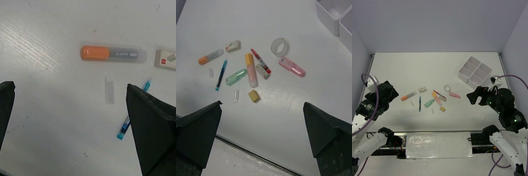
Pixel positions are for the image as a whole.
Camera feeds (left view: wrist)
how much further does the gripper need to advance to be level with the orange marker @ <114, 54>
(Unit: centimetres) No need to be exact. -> 16 cm
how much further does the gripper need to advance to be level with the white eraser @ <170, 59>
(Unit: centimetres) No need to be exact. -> 16 cm
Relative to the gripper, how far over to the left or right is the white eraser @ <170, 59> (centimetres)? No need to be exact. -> right 17 cm
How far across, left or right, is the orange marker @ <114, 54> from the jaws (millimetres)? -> right 67 mm
